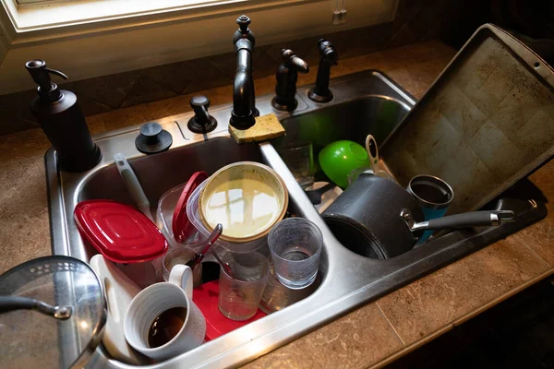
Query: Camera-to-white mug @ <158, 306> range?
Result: 22.3 inches
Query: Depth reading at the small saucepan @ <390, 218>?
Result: 26.0 inches
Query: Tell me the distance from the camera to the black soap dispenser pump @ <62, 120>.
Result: 24.6 inches
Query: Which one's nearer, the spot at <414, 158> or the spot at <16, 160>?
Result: the spot at <16, 160>
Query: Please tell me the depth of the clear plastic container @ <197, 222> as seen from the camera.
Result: 26.4 inches
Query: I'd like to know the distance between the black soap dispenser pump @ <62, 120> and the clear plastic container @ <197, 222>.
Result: 9.5 inches
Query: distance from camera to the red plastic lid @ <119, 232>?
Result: 24.9 inches
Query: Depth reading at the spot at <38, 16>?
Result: 28.7 inches
